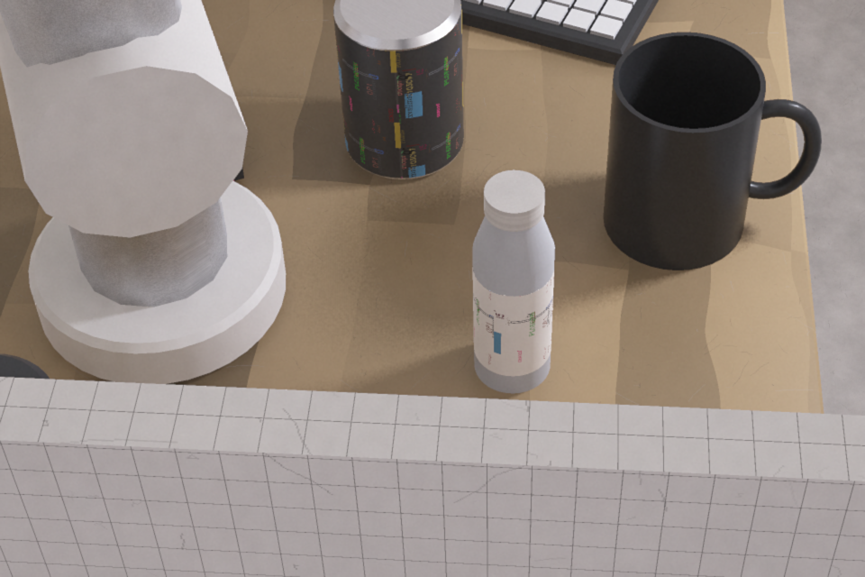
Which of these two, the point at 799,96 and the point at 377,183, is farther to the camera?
the point at 799,96

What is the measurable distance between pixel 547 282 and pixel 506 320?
30 mm

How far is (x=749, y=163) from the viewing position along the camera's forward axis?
919 millimetres

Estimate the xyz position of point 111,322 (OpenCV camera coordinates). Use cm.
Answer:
(-17.4, 1.8, 89.7)

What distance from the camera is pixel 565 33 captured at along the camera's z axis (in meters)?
1.080

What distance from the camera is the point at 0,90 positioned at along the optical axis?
108.0 centimetres

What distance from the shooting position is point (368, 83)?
0.957 m

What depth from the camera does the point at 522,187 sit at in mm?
817

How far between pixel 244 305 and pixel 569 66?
0.993 feet

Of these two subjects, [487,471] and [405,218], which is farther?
[405,218]

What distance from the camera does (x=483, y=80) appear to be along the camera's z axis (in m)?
1.073

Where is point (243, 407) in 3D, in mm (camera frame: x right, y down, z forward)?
(-48, 30, 419)

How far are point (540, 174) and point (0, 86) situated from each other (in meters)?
0.360

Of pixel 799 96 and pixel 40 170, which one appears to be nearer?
pixel 40 170

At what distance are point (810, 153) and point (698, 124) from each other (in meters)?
0.074

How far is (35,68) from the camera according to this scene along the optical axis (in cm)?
78.4

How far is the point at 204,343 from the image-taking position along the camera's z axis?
0.894 m
